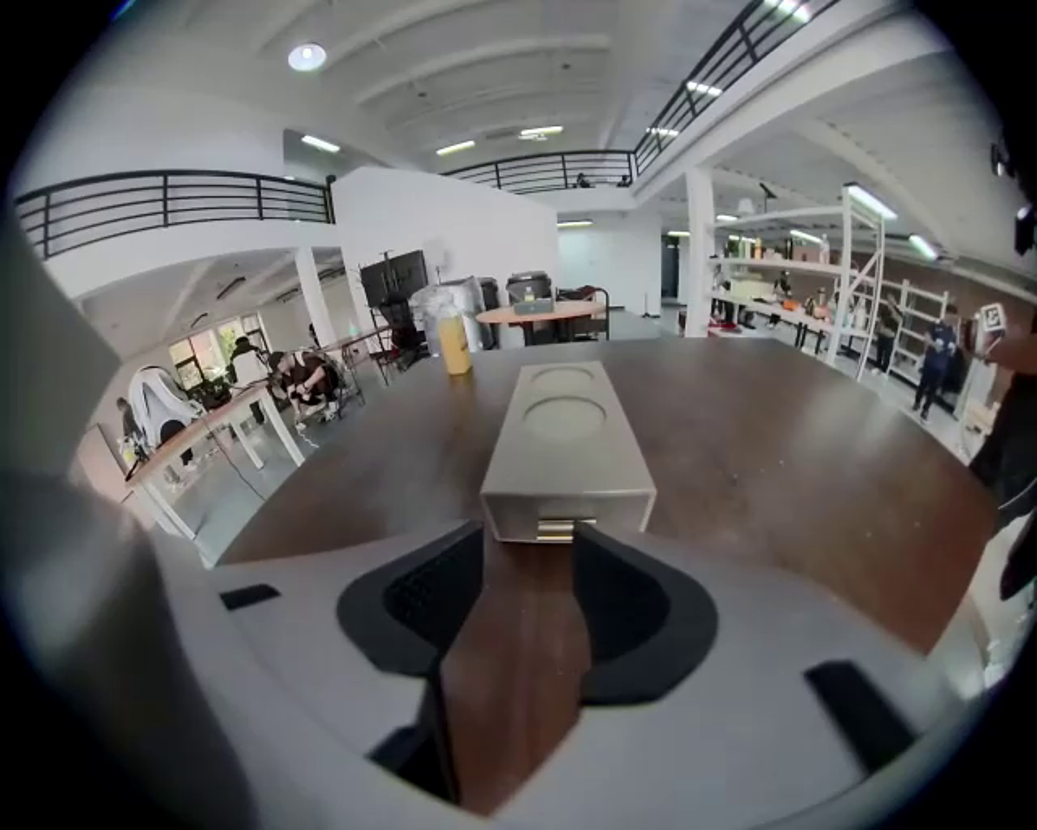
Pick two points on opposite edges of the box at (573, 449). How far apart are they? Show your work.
Actual size ≈ 12.1 cm
Edges: (490, 463), (635, 439)
Apparent size = √((635 − 490)² + (463 − 439)²) = 147 px
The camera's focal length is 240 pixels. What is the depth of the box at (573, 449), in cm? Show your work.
Depth = focal length × actual size / apparent size = 240 × 12.1 / 147 = 19.8 cm
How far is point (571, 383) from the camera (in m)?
0.30
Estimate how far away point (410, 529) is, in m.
0.21
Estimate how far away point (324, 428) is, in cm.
208.4
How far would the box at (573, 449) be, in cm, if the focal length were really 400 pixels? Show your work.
Depth = focal length × actual size / apparent size = 400 × 12.1 / 147 = 32.9 cm
